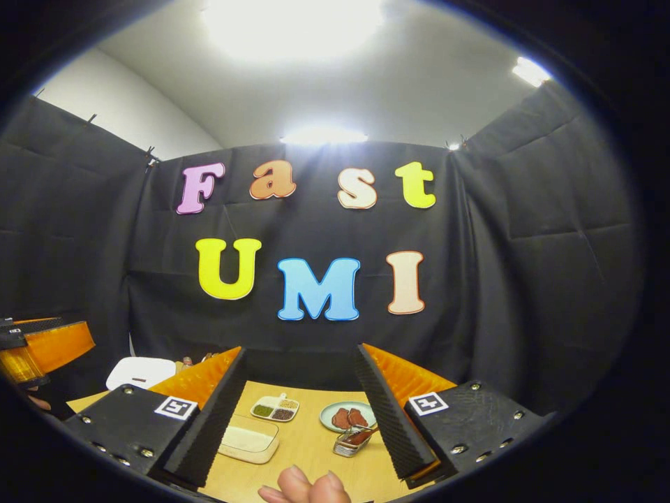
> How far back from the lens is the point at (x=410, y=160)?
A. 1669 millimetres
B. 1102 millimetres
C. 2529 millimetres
B.
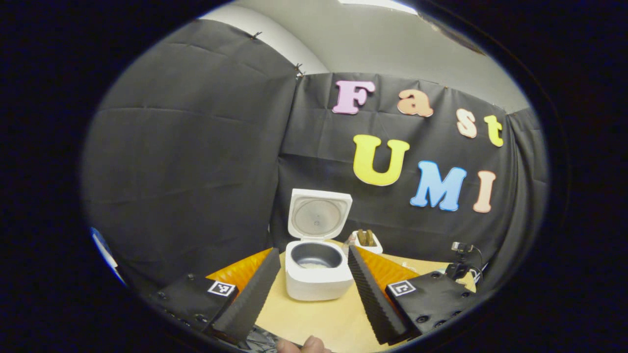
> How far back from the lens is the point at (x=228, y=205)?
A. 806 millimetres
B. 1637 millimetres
A.
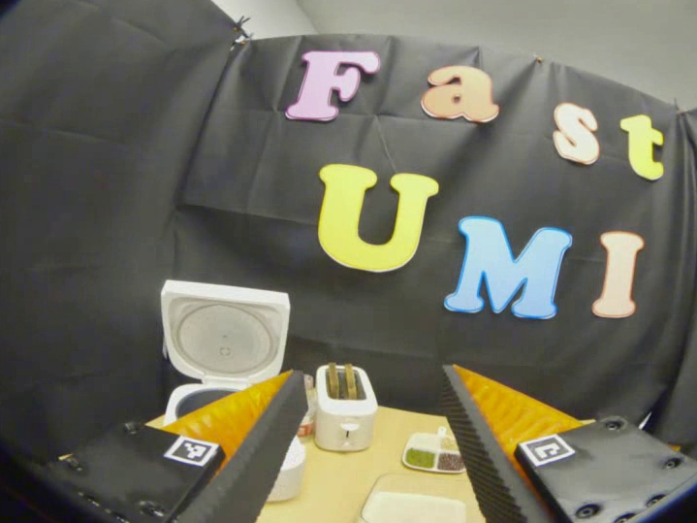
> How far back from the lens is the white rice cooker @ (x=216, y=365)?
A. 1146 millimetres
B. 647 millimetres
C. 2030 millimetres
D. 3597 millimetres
B.
